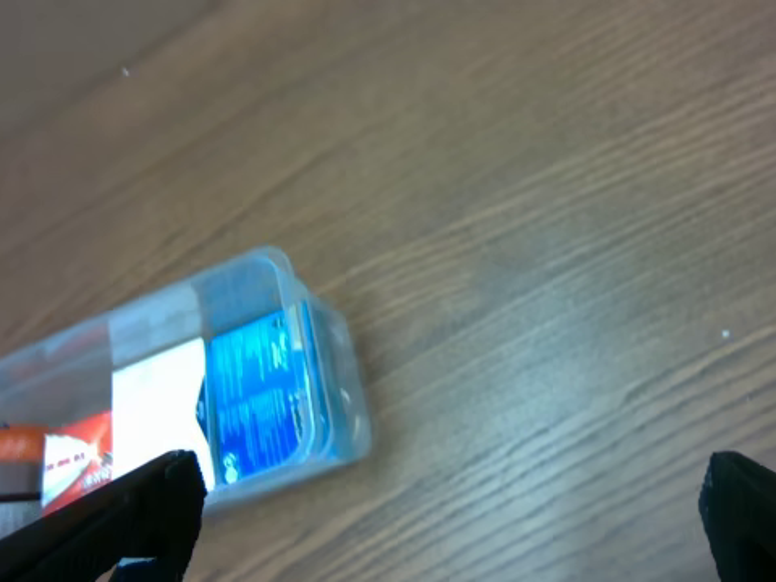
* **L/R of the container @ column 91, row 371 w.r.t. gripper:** left
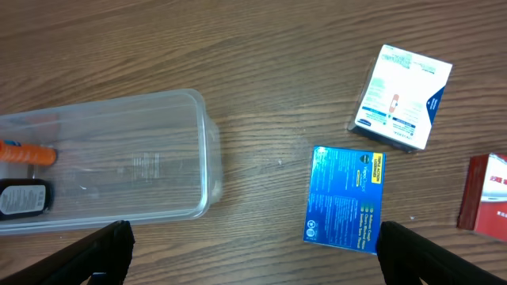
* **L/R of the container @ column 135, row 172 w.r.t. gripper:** left
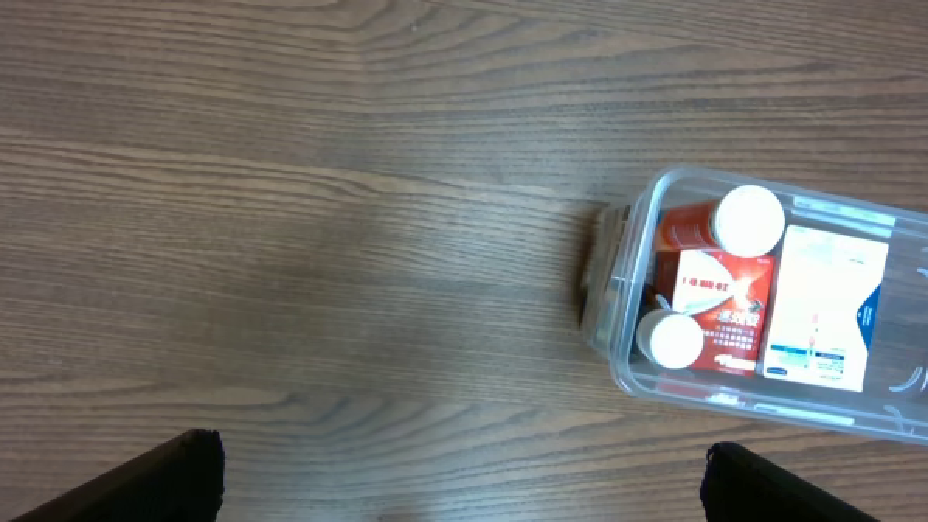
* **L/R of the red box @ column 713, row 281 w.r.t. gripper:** right
